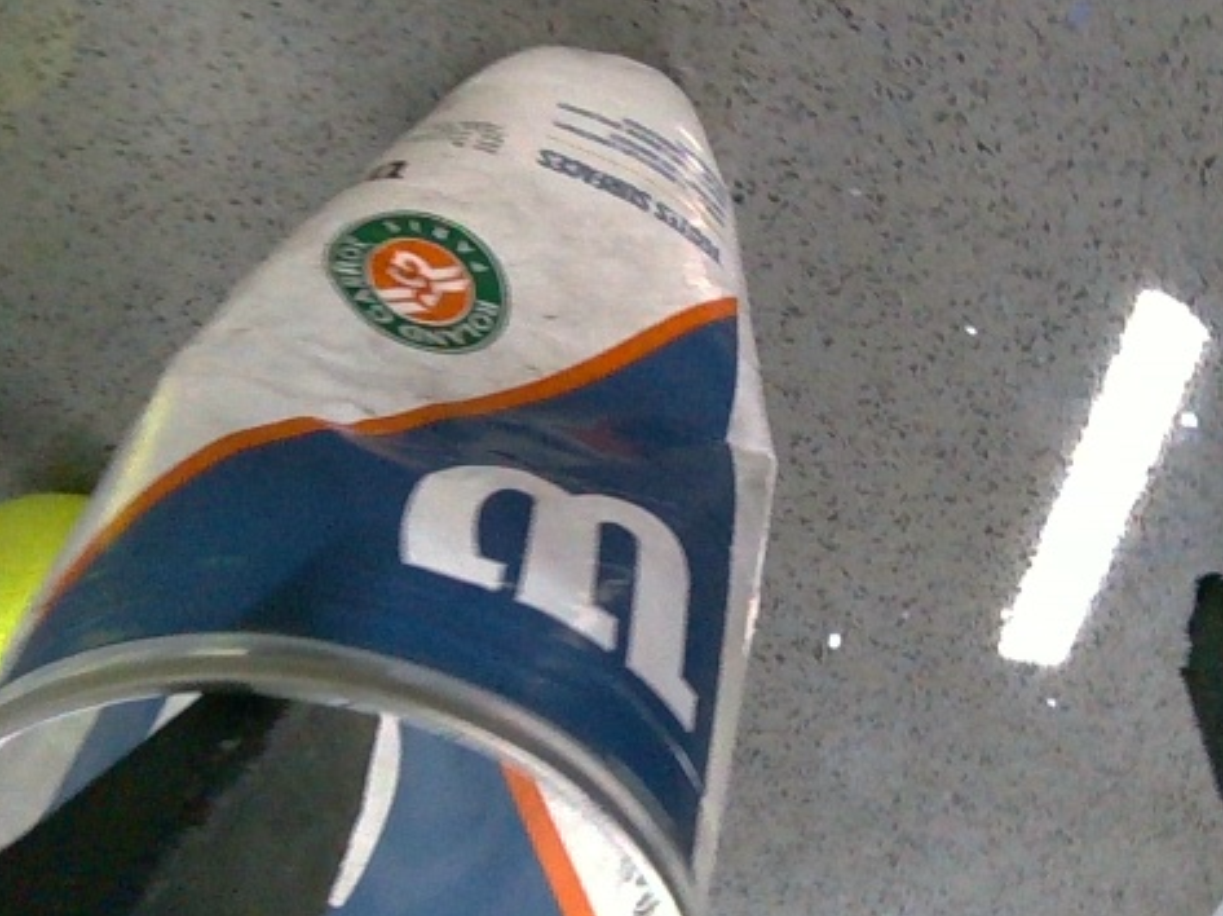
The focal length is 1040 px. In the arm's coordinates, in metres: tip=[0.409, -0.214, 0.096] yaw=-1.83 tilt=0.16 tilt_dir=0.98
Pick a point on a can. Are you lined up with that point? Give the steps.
Can: pixel (466, 624)
Where the gripper would land: (823, 161)
Error right in the image ≈ -0.025 m
Error up in the image ≈ 0.009 m, ignoring height (the point only appears below the landing spot because of the viewpoint)
Image right, in the arm's axes = (cos(yaw), sin(yaw)) = (cos(-1.83), sin(-1.83)) = (-0.256, -0.967)
Image up, in the arm's axes = (-sin(yaw), cos(yaw)) = (0.967, -0.256)
Move = error right · image right + error up · image up = -0.025 · (-0.256, -0.967) + 0.009 · (0.967, -0.256) = (0.015, 0.022) m
Goal = tip + move = (0.409, -0.214) + (0.015, 0.022) = (0.424, -0.192) m
Length of the move = √(0.015² + 0.022²) = 0.027 m
Lined up (within 0.02 m)? 0.027 ≥ 0.02, so no
